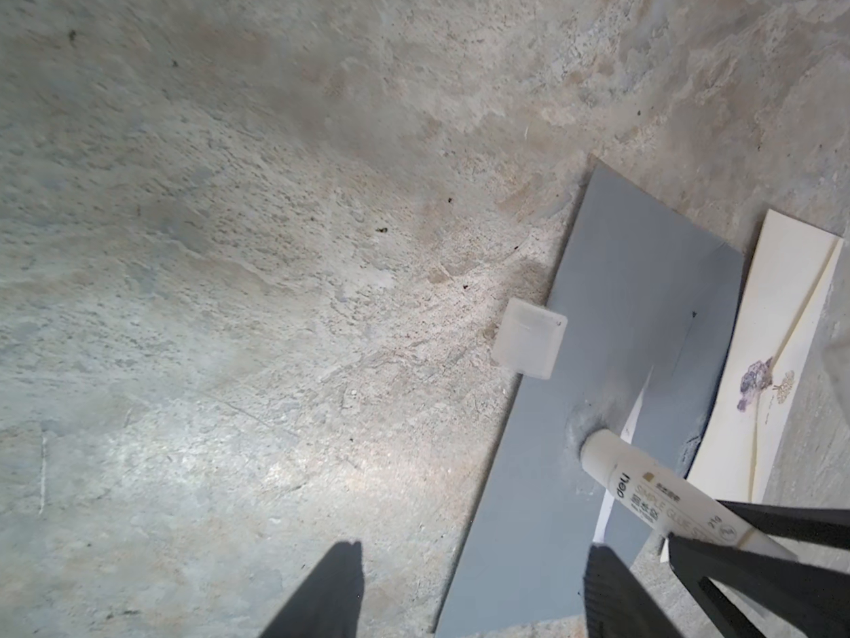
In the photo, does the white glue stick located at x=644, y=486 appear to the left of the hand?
no

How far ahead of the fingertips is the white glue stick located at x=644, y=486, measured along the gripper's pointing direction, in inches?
3.4 in

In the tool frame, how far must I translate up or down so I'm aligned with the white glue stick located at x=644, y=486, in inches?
down by 2.9 in

